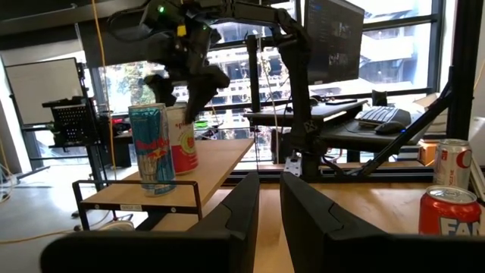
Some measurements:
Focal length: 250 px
### How far do the fingertips need to slide left or right to match up with the tall blue-and-silver can at x=154, y=148?
(1) 0.141 m to the left
(2) 0.141 m to the right
(1) 0.141 m to the left

### The gripper must shift which way to line up with the pink-and-red can at x=184, y=140, left or right?
(1) left
(2) right
(1) left

### How far ahead, along the approach direction, is the tall blue-and-silver can at x=154, y=148 from the gripper fingers?
(1) 0.229 m
(2) 0.070 m
(3) 0.127 m
(1) 0.229 m

### Question for the scene: gripper goes 0.2 m ahead in its facing direction — is the pink-and-red can at x=184, y=140 still beyond it?
(1) Yes
(2) No
(1) Yes

